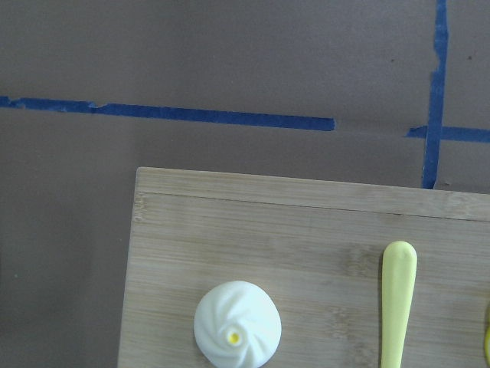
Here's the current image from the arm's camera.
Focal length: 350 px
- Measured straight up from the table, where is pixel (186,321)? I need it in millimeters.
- ~18mm
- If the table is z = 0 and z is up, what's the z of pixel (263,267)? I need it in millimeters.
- ~17mm
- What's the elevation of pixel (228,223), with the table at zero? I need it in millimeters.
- ~17mm
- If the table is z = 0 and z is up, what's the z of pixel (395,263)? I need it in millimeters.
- ~26mm
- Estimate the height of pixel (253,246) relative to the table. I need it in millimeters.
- ~17mm
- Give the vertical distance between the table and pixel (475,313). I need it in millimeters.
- ~18mm
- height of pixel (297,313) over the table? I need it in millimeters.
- ~17mm
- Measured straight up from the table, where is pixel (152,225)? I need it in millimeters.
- ~17mm
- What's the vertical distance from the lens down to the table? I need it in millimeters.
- ~275mm
